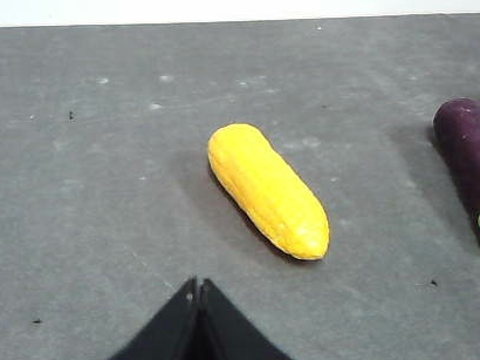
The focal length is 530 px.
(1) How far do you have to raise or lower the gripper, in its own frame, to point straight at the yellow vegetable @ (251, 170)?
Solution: Down: 1.4 inches
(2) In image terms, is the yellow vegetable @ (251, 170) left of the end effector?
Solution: No
